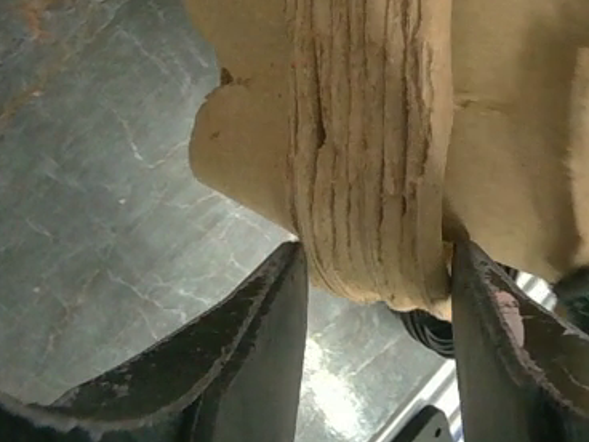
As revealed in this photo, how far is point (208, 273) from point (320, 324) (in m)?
0.073

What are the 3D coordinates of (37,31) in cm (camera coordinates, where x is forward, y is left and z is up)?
(20.9, 7.4, 5.6)

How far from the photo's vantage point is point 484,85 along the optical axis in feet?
0.405

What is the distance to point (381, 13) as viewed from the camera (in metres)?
0.123

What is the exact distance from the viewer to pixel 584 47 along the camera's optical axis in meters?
0.109

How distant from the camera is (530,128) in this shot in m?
0.120

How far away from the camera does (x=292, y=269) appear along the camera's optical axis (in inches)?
5.07

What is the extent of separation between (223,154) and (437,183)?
62 mm

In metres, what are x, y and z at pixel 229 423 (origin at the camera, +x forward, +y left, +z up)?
(0.076, 0.007, -0.021)

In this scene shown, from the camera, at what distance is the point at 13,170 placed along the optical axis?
21.7 centimetres

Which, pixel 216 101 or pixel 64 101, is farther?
pixel 64 101

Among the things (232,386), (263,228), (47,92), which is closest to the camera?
(232,386)

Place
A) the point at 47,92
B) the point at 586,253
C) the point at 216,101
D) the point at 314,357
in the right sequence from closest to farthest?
1. the point at 586,253
2. the point at 216,101
3. the point at 47,92
4. the point at 314,357

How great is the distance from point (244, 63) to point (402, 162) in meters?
0.054

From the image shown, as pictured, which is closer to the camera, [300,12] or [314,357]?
[300,12]

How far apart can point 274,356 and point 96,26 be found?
0.498ft

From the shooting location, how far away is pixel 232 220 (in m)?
0.275

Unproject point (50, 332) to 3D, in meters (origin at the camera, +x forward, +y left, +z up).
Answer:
(0.239, 0.078, -0.036)

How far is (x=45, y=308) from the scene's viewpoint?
0.236m

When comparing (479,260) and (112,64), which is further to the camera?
(112,64)

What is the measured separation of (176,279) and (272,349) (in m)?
0.168

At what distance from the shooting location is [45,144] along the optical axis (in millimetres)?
221
